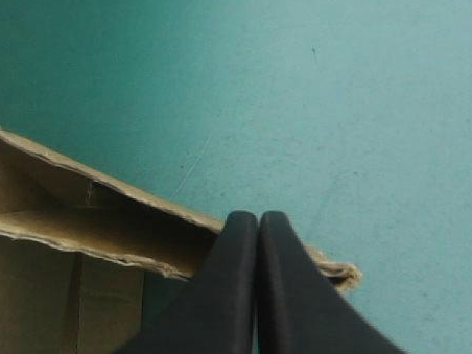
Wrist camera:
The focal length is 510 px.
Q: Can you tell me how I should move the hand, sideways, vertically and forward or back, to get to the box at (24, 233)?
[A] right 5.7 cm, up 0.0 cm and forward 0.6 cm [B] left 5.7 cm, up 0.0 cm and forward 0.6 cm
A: B
